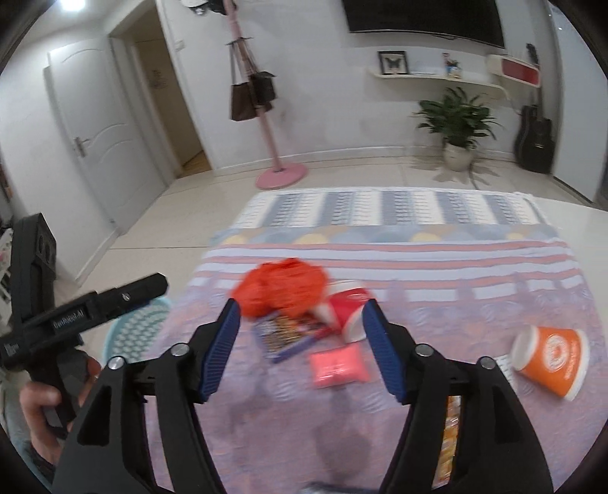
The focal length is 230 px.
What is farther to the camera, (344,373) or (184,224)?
(184,224)

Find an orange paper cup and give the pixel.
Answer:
(551, 361)

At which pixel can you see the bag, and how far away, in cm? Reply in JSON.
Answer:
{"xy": [281, 289], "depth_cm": 27.1}

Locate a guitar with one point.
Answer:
(534, 141)

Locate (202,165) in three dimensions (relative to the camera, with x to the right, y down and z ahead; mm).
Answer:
(-1148, -920, 2375)

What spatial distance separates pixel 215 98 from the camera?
4.713ft

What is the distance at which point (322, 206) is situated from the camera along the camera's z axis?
0.483m

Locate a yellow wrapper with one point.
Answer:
[450,441]

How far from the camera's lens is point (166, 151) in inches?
84.43

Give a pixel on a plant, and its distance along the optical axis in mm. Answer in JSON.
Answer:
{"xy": [456, 125], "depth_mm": 970}

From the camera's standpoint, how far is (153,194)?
78.05 inches

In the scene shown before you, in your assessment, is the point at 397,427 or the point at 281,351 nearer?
the point at 397,427

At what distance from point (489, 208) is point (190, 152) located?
11.022ft

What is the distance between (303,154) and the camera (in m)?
1.657

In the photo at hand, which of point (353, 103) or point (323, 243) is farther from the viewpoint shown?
point (353, 103)

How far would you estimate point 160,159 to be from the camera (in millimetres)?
2078

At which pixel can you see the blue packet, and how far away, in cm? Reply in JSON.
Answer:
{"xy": [285, 334], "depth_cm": 26.4}

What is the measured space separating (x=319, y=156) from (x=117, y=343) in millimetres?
1635

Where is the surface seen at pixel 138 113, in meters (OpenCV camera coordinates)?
(-1.700, -1.376, 1.659)

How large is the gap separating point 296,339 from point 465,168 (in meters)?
1.510

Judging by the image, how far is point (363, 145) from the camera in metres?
1.513

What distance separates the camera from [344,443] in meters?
0.170

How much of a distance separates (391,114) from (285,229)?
1356mm
